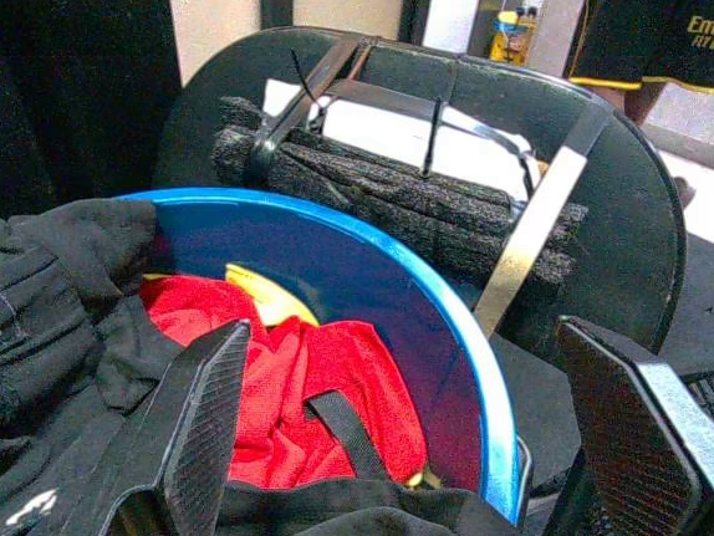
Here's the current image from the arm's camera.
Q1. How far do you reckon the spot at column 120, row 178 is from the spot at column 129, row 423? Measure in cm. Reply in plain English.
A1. 41.4 centimetres

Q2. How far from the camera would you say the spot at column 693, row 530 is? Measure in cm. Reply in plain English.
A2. The camera is 6.7 centimetres from the spot at column 693, row 530.

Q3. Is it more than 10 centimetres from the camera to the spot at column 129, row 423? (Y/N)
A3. N

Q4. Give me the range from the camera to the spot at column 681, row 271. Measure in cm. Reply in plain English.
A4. The camera is 31.5 centimetres from the spot at column 681, row 271.

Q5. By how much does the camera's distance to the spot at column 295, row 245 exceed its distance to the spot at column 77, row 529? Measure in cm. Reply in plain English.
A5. About 27.0 centimetres further away.

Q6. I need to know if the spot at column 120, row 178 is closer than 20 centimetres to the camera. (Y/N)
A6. N

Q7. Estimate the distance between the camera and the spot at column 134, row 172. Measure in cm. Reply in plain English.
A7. The camera is 44.2 centimetres from the spot at column 134, row 172.

